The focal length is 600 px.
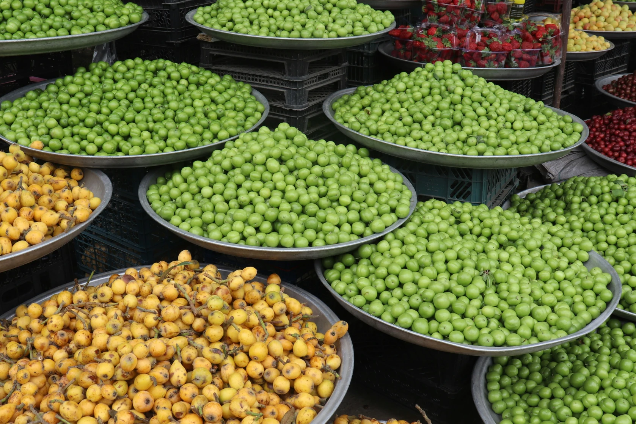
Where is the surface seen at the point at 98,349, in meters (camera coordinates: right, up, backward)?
(-0.81, -0.51, -2.15)

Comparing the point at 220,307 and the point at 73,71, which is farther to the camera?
the point at 73,71

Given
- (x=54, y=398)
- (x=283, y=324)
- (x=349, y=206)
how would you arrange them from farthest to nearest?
(x=349, y=206) > (x=283, y=324) > (x=54, y=398)

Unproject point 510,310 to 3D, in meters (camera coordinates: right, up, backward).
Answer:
(0.82, -0.42, -2.61)

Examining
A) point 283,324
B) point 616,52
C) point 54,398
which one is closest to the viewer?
point 54,398

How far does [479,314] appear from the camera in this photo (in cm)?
259

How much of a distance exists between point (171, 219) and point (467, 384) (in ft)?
5.58

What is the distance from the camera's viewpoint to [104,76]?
12.0 ft

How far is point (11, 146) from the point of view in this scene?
2917 millimetres

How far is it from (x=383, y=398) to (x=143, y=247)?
1635 millimetres

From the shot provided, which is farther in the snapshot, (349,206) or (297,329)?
(349,206)

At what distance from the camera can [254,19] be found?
3.78 metres

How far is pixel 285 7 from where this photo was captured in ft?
12.8

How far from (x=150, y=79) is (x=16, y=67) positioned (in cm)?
82

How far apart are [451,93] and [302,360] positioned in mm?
2170

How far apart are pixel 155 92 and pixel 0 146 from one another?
0.97 meters

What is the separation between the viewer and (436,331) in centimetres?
255

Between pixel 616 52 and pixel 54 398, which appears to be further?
pixel 616 52

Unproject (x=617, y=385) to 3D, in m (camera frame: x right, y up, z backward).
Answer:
(1.27, -0.74, -2.62)

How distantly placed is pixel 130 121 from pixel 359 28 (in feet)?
5.12

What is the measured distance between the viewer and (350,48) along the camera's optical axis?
5088mm

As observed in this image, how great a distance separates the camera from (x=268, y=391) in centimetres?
219

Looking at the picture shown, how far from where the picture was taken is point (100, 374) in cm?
203
